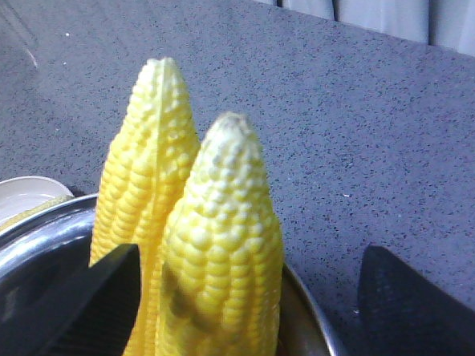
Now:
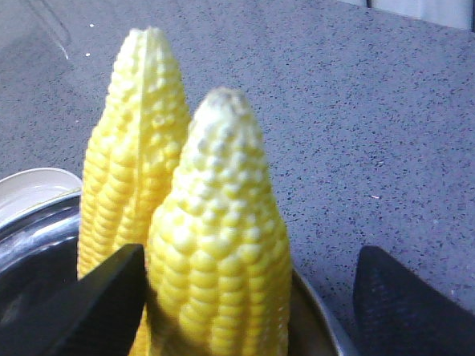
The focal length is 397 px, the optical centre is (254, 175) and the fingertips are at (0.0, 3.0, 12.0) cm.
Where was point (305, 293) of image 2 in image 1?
[292, 280]
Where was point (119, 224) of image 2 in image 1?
[136, 226]
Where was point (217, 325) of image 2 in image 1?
[229, 307]
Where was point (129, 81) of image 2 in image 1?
[148, 103]
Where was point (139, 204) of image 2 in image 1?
[156, 207]
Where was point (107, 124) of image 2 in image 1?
[126, 140]
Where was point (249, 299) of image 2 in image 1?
[254, 282]
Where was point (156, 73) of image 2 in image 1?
[171, 96]
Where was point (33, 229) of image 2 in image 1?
[32, 235]
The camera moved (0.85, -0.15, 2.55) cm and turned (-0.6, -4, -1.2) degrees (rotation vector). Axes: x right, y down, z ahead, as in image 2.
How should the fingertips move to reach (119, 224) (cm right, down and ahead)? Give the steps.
Match in image 1: (136, 226)
Lens distortion: small
Corrected for the turn = (136, 226) rotated by (0.6, 4, 1.2) degrees = (165, 219)
Parallax in x = 165 - 119 = 46 px
Pixels from centre = 165 - 254 = -89 px
Depth = (focal length * move right - pixels from centre * move ahead) / parallax = (397 * 0.85 - (-89) * 2.55) / 46 = (337.45 - (-226.95)) / 46 = 564.4 / 46 = 12.3 cm
Right of the camera = (x - centre x) * depth / focal length = (119 - 254) * 12.3 / 397 = -4.2 cm
Down from the camera = (y - centre y) * depth / focal length = (224 - 175) * 12.3 / 397 = 1.5 cm
Offset = (right, down, depth) - fingertips = (-4.2, 1.5, 12.3) - (0.0, 3.0, 12.0) = (-4.2, -1.5, 0.3) cm
Between the fingers? maybe
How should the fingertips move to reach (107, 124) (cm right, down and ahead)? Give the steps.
Match in image 1: (126, 140)
Lens distortion: small
Corrected for the turn = (126, 140) rotated by (0.6, 4, 1.2) degrees = (157, 134)
Parallax in x = 157 - 107 = 50 px
Pixels from centre = 157 - 254 = -97 px
Depth = (focal length * move right - pixels from centre * move ahead) / parallax = (397 * 0.85 - (-97) * 2.55) / 50 = (337.45 - (-247.35)) / 50 = 584.8 / 50 = 11.7 cm
Right of the camera = (x - centre x) * depth / focal length = (107 - 254) * 11.7 / 397 = -4.3 cm
Down from the camera = (y - centre y) * depth / focal length = (124 - 175) * 11.7 / 397 = -1.5 cm
Offset = (right, down, depth) - fingertips = (-4.3, -1.5, 11.7) - (0.0, 3.0, 12.0) = (-4.3, -4.5, -0.3) cm
Between the fingers? no
